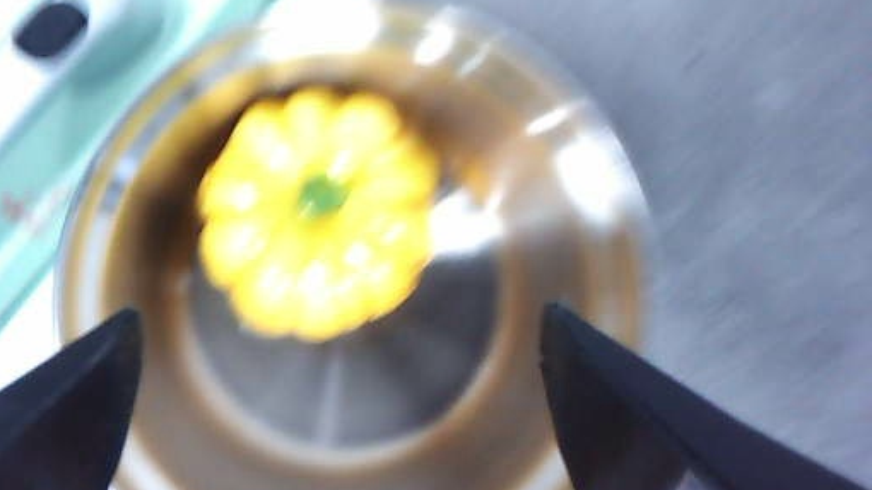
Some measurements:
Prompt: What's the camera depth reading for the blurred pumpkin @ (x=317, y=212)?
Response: ~23.5 centimetres

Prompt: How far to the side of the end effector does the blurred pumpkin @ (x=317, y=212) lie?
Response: 0.7 centimetres to the left

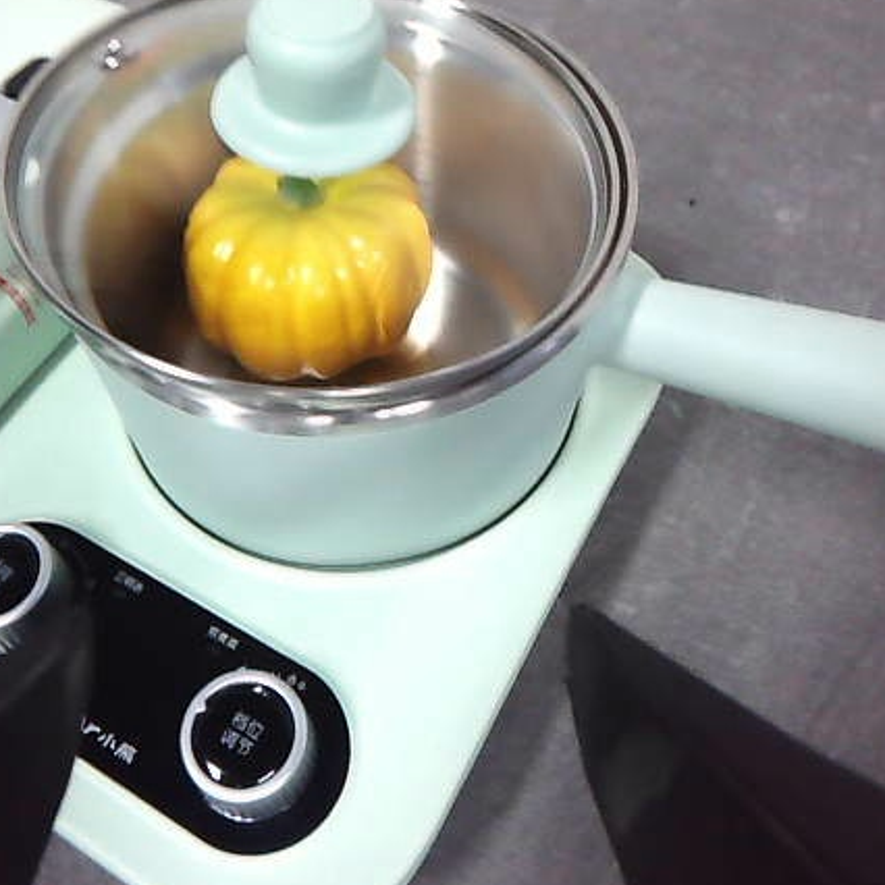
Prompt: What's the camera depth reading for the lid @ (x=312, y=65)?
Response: ~20.6 centimetres

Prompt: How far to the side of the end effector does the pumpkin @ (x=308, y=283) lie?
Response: 0.5 centimetres to the left

